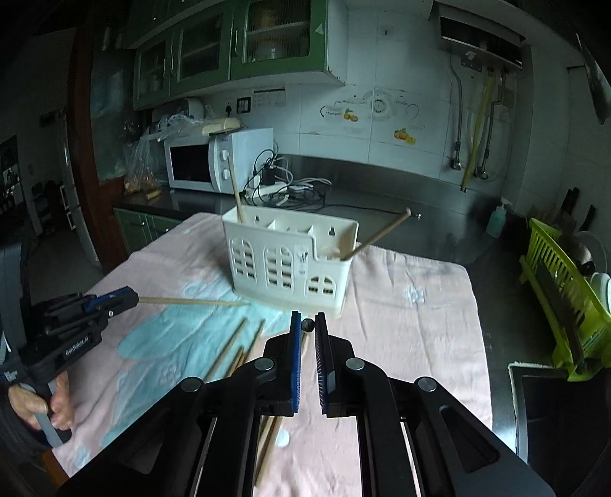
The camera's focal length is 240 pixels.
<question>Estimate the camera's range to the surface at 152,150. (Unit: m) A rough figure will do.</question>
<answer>Roughly 0.97 m</answer>
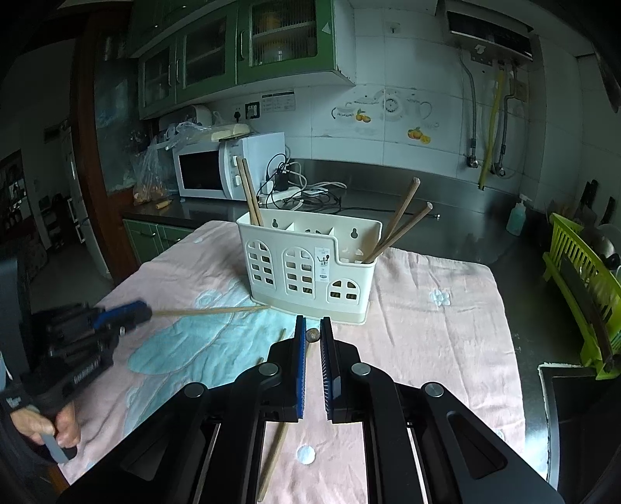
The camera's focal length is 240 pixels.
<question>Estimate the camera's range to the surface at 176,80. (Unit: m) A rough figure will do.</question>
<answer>Roughly 0.70 m</answer>
